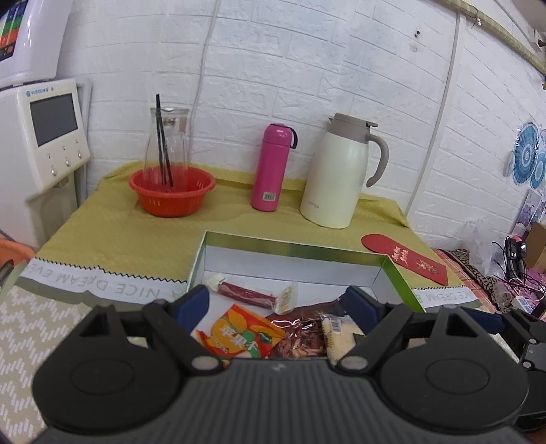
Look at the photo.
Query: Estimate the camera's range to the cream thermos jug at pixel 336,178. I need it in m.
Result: 0.541 m
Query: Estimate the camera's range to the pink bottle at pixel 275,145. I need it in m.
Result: 0.525 m
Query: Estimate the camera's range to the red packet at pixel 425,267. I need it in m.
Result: 0.505 m
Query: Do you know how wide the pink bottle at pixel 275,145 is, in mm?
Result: 60 mm
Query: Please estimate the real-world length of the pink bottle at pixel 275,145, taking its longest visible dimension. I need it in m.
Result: 0.200 m
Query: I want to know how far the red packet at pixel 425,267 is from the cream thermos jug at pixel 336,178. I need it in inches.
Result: 11.3 in
